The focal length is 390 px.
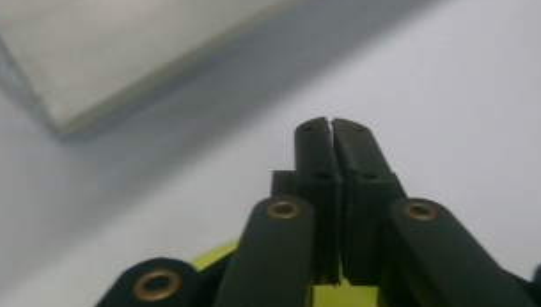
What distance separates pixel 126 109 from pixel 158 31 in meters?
0.042

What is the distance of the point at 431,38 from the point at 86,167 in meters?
0.190

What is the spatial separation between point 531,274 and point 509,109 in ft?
0.277

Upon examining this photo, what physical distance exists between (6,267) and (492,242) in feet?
0.674

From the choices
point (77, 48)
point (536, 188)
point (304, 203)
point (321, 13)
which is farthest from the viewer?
point (321, 13)

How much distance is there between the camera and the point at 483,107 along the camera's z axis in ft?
0.629

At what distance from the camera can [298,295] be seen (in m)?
0.056

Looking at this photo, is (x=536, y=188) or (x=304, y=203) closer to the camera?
(x=304, y=203)

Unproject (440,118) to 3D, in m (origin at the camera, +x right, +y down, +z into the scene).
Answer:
(0.087, -0.018, 0.189)

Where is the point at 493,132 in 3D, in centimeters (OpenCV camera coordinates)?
(11.3, -1.1, 18.6)

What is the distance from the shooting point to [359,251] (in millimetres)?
84

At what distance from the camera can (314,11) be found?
0.718 ft

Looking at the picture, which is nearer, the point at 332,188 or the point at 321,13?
the point at 332,188

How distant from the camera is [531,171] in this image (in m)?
0.176

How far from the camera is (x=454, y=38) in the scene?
211 mm

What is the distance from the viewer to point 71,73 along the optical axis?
0.187 meters

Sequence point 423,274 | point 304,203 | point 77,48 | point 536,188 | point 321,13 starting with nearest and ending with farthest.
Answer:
point 423,274 → point 304,203 → point 536,188 → point 77,48 → point 321,13

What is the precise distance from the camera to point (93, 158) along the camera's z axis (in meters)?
0.183

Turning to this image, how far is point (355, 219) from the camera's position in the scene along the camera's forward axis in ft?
0.272

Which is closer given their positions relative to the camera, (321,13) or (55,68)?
(55,68)

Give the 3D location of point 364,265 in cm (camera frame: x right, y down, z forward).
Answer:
(2.1, 2.5, 8.4)

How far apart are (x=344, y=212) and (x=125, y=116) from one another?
5.51 inches

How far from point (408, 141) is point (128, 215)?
0.134 m
